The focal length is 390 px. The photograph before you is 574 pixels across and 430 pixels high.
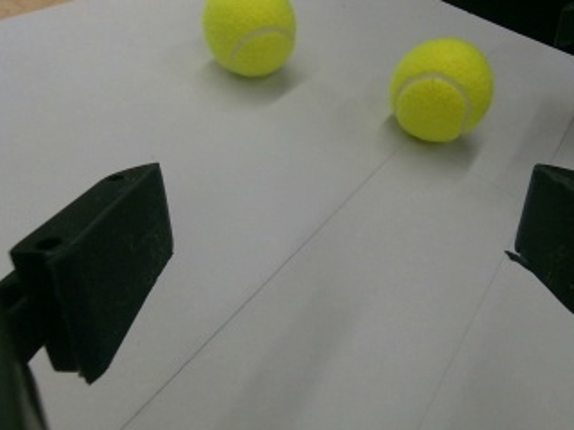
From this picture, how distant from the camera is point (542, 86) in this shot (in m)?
0.34

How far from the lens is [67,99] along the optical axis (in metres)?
0.27

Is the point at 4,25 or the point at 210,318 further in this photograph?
the point at 4,25

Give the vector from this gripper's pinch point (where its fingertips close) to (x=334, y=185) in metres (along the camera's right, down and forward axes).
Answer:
(0.016, -0.014, 0.132)

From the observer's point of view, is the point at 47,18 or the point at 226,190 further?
the point at 47,18

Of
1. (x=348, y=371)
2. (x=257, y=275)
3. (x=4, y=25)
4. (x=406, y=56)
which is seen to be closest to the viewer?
(x=348, y=371)

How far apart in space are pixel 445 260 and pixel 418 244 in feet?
0.06

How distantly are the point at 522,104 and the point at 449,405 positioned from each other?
10.62 inches

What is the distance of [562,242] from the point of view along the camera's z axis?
64 millimetres

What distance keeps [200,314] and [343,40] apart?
28.4 centimetres

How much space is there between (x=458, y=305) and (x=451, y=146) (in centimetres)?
12.9

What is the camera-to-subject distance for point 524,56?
371mm

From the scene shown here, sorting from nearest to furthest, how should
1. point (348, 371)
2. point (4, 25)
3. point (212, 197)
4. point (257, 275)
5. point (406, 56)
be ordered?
1. point (348, 371)
2. point (257, 275)
3. point (212, 197)
4. point (406, 56)
5. point (4, 25)

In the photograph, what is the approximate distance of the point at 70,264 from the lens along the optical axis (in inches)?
2.49

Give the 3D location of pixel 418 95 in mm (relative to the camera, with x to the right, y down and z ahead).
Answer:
(81, -74, 234)

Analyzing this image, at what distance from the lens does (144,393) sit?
15.8 centimetres

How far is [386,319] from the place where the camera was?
18.6cm

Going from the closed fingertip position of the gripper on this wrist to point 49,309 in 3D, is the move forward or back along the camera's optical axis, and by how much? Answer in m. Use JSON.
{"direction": "back", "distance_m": 0.043}

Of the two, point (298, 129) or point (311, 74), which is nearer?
point (298, 129)

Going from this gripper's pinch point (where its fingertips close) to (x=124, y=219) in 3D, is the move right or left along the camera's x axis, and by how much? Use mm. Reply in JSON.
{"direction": "left", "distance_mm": 45}

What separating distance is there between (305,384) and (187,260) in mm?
82

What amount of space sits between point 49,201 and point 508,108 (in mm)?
335

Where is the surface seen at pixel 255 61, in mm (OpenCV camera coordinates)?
(-21, -106, 271)

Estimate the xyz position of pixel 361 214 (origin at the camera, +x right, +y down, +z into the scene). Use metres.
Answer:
(0.044, -0.001, 0.226)

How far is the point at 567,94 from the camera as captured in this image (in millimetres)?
334

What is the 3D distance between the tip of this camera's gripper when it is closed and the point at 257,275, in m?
0.10

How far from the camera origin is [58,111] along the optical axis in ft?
0.84
